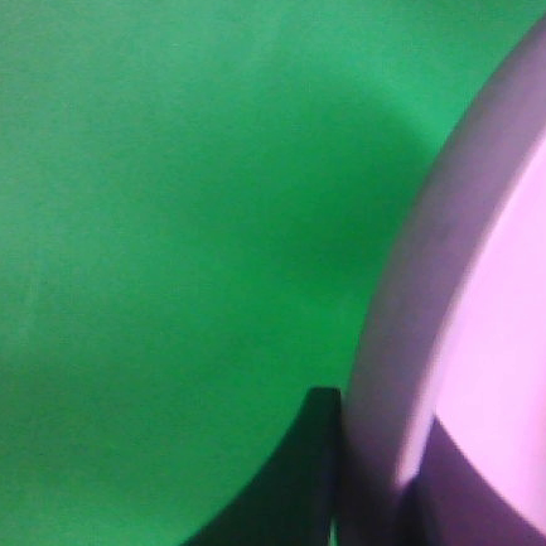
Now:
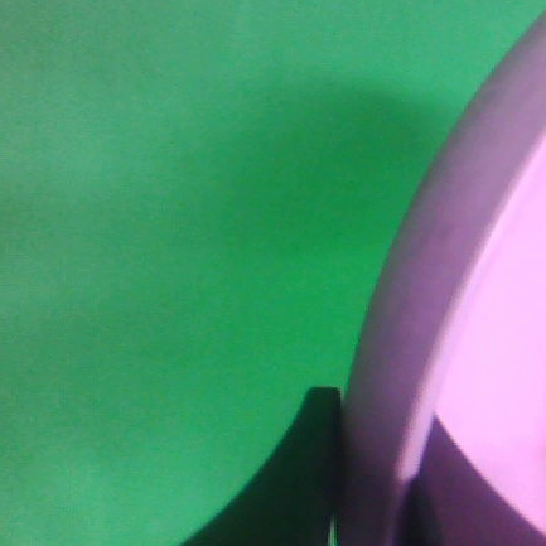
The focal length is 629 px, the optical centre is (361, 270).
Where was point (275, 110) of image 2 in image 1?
[45, 451]
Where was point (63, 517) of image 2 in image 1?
out of view
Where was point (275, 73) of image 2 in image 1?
[58, 412]
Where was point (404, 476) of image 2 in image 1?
moved
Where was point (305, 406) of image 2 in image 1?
on the gripper
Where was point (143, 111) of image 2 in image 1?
out of view
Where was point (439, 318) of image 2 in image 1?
moved
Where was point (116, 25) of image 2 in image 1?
out of view
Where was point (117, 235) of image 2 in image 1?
out of view
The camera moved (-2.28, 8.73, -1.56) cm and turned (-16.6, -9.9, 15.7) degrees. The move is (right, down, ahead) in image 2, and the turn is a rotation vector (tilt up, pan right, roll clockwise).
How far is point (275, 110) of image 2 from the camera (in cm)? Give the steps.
In image 1: (45, 451)
Lens distortion: small
Corrected for the turn = (45, 451) rotated by (16.6, 9.9, -15.7) degrees = (213, 316)
Disparity in y = 316 - 110 = 206 px
Pixels from centre = 316 - 270 = 46 px
Depth = (focal length * move down - pixels from centre * move ahead) / disparity = (629 * 8.73 - 46 * (-1.56)) / 206 = (5491.17 - (-71.76)) / 206 = 5562.93 / 206 = 27.0 cm
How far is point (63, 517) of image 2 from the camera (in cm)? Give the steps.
In image 1: out of view, so can't triangulate
Depth ≈ 27.9 cm
